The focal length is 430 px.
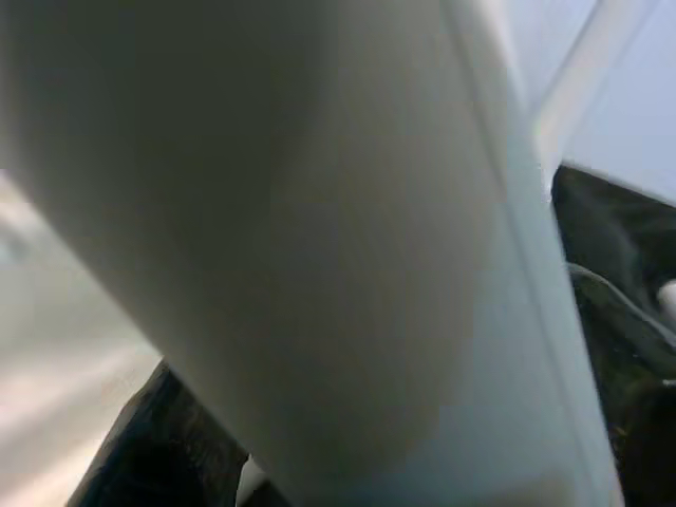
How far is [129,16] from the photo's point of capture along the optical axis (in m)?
0.10

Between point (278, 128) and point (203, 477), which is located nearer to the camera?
point (203, 477)

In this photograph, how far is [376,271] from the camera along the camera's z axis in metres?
0.09

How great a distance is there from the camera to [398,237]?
0.10m

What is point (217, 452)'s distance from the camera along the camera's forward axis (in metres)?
0.07

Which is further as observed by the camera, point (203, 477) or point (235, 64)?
point (235, 64)

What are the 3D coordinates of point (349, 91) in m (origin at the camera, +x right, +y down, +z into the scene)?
(0.003, -0.037, 0.100)

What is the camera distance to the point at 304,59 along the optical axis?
0.323ft

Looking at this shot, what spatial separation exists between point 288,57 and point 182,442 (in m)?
0.08

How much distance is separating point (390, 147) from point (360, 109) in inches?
0.44

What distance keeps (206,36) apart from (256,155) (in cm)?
2.9

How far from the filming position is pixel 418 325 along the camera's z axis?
3.50 inches

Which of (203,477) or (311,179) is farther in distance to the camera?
(311,179)

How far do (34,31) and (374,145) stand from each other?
0.11 m

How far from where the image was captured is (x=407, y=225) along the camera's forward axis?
0.317 feet

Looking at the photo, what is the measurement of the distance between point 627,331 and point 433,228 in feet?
0.14

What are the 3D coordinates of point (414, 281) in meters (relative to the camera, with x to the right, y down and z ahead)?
(0.016, 0.007, 0.092)

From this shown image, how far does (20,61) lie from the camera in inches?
5.17

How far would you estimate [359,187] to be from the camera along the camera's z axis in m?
0.10

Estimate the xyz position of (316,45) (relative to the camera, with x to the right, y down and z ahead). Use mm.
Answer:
(-5, -47, 100)

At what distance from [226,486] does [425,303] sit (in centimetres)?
5.0
